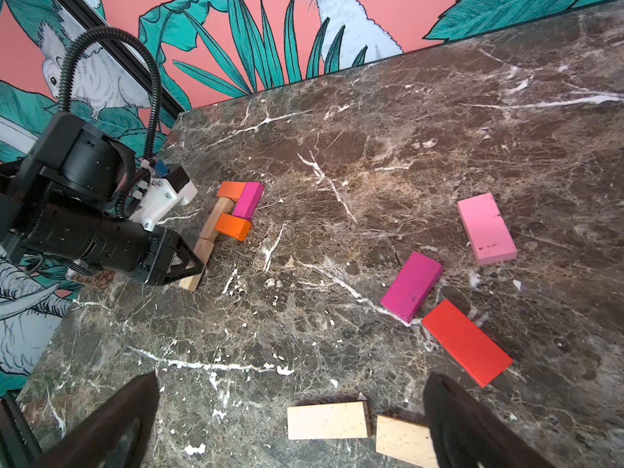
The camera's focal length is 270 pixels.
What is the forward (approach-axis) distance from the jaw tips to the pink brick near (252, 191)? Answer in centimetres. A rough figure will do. 35 cm
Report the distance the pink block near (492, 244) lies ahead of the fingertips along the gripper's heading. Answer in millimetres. 151 mm
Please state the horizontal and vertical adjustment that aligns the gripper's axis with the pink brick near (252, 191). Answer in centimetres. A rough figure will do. Left: 6 cm and down: 5 cm
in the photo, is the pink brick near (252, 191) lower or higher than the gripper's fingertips Higher
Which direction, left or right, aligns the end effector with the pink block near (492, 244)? Right
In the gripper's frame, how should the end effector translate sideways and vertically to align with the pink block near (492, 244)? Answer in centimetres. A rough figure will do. Right: 18 cm and down: 3 cm
